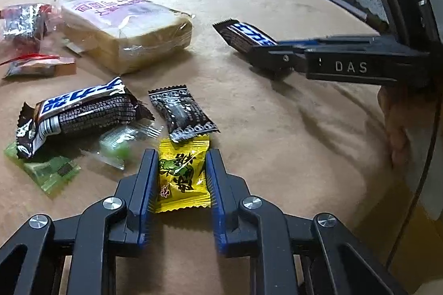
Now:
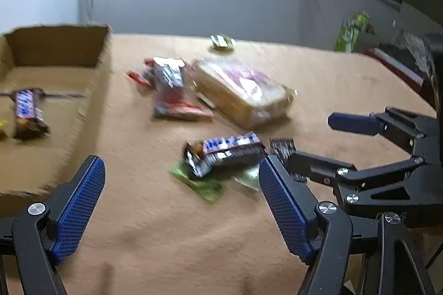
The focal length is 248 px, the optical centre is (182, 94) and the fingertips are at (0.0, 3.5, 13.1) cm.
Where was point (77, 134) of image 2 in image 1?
out of view
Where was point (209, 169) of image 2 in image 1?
[42, 142]
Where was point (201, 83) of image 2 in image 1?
[66, 26]
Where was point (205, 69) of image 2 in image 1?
[66, 6]
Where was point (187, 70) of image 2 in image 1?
[51, 14]
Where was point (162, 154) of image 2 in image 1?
[0, 129]
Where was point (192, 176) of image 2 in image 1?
[23, 155]
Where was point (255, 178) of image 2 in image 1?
[118, 151]
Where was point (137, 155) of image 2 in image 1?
out of view
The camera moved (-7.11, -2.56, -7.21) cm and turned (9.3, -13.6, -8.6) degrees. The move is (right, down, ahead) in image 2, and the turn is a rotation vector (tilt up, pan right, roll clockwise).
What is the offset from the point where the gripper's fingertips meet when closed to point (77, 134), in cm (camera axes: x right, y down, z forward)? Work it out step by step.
In image 1: out of view, so can't triangulate
Depth by eye ≈ 14.4 cm
Right of the camera ≈ -6.6 cm
Down from the camera ≈ 2.6 cm
From the fingertips = (right, down, depth) - fingertips = (-6.6, 2.6, 14.4) - (0.0, 3.5, 13.1) = (-6.6, -0.9, 1.3) cm
Between the fingers? no
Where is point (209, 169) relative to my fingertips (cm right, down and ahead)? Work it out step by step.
In image 1: (42, 142)
Lens distortion: too large to triangulate
Depth by eye ≈ 19.8 cm
Right of the camera ≈ 2.3 cm
Down from the camera ≈ 6.3 cm
From the fingertips = (right, down, depth) - fingertips = (2.3, 6.3, 19.8) - (0.0, 3.5, 13.1) = (2.3, 2.8, 6.7) cm
Between the fingers? no
